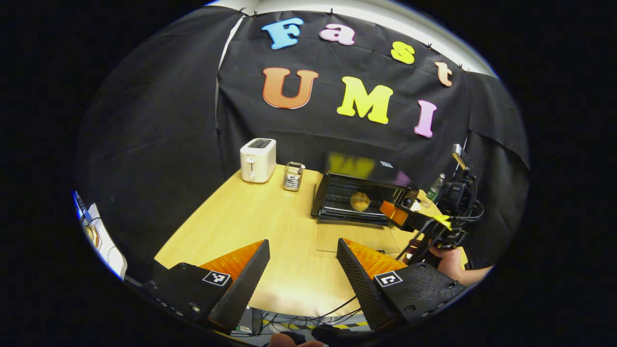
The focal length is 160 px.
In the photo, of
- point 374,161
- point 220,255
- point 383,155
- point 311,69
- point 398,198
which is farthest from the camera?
point 383,155

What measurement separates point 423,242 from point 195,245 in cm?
50.2

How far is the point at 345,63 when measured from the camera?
2.029 ft

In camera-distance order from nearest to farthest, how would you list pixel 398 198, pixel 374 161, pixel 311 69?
pixel 398 198 → pixel 374 161 → pixel 311 69

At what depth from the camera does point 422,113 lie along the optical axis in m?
0.680

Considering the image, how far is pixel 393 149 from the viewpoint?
0.812 meters

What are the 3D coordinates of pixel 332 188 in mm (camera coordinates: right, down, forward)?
(83, 42, 516)

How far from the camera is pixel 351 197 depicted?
0.493 meters

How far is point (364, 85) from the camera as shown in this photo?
2.227 feet

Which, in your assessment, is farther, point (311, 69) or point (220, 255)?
point (311, 69)

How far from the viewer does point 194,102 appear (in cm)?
49.5

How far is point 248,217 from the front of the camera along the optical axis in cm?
42.7

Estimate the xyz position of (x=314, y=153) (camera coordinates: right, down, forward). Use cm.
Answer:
(3.6, -14.8, 84.8)

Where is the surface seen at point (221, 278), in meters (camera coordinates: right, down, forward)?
(-0.051, 0.068, 0.061)

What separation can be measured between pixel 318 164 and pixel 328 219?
480 mm

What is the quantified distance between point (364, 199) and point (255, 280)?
430 mm

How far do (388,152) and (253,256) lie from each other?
3.033 feet

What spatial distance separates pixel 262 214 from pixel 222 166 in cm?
58.1

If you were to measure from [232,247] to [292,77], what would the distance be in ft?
2.915

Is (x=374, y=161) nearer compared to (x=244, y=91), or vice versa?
(x=374, y=161)

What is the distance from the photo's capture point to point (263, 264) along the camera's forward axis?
4.58 inches

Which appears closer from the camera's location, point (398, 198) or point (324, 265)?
point (324, 265)

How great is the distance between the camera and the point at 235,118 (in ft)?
2.383
